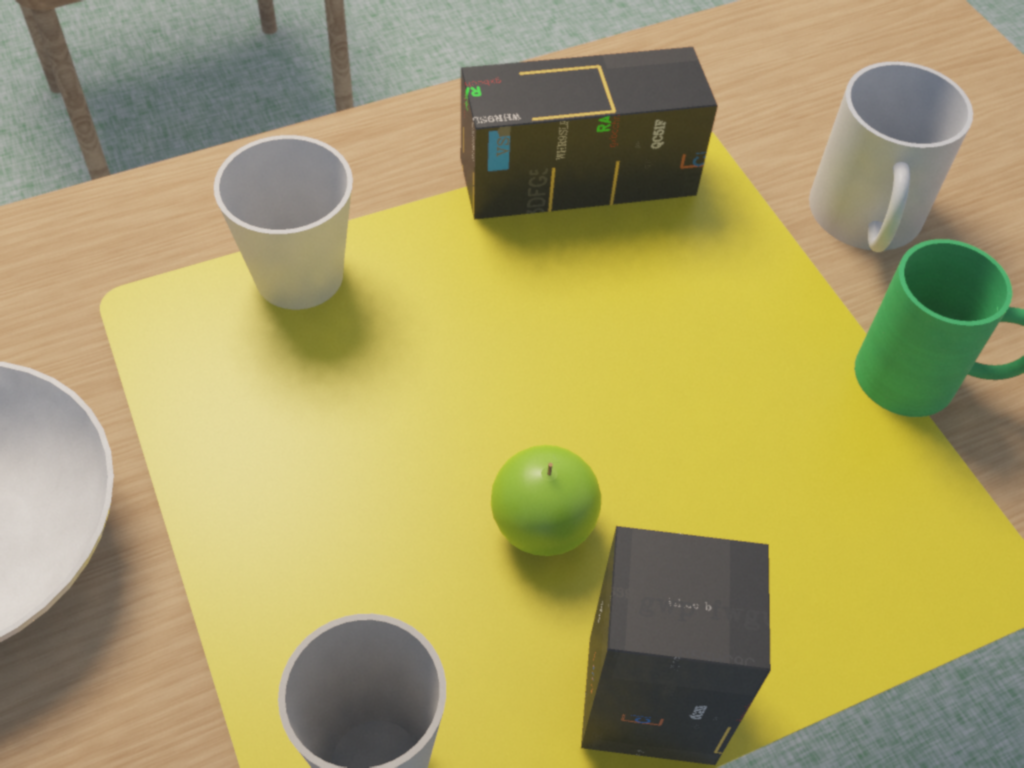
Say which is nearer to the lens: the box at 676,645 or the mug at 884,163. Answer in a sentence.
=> Out of the box at 676,645 and the mug at 884,163, closest to the camera is the box.
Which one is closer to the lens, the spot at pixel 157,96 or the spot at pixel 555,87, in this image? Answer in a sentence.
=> Between the spot at pixel 157,96 and the spot at pixel 555,87, the lens is nearest to the spot at pixel 555,87.
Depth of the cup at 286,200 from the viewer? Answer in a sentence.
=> Measured from the camera, the cup at 286,200 is 31.2 in away.
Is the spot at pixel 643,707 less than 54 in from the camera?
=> yes
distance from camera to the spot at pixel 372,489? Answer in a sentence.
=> The spot at pixel 372,489 appears at a camera distance of 28.0 in.
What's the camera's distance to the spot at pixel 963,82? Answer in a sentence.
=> The camera depth at the spot at pixel 963,82 is 37.7 in.
